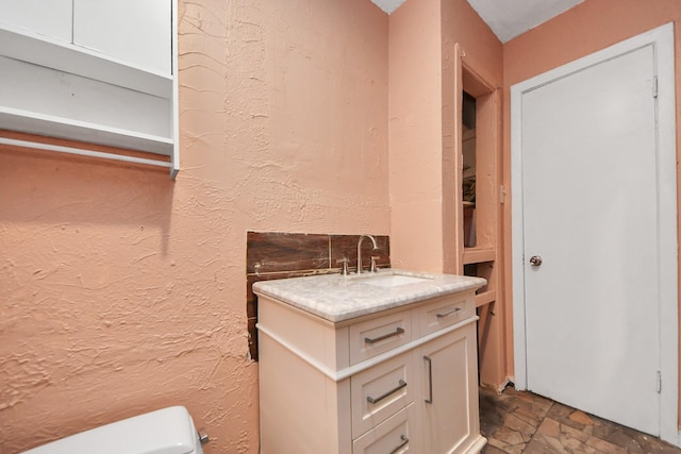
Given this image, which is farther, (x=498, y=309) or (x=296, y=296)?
(x=498, y=309)

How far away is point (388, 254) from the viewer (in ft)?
5.70

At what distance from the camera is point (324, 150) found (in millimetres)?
1452

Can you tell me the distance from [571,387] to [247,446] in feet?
6.35

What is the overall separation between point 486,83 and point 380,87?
0.78m

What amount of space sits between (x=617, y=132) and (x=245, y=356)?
2.33 meters

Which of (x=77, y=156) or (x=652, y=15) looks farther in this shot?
(x=652, y=15)

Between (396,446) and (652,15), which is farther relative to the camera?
(652,15)

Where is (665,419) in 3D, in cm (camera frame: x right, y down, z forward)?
(168, 99, 137)

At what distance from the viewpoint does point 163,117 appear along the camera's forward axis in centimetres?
99

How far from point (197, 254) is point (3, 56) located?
767mm

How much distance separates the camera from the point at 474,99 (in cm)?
225

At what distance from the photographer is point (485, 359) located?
1.93 meters

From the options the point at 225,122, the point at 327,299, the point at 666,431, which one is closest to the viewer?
the point at 327,299

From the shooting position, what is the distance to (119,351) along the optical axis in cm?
89

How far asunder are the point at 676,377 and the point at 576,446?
62 centimetres

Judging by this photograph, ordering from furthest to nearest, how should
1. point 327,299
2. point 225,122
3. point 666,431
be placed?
1. point 666,431
2. point 225,122
3. point 327,299

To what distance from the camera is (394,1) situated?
169 centimetres

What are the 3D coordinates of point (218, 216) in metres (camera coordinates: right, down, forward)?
(-0.50, -0.04, 1.10)

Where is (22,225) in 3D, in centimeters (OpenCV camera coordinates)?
(-93, 0, 78)

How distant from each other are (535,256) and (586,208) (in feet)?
1.34

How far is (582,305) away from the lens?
64.7 inches

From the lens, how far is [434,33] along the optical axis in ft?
4.98
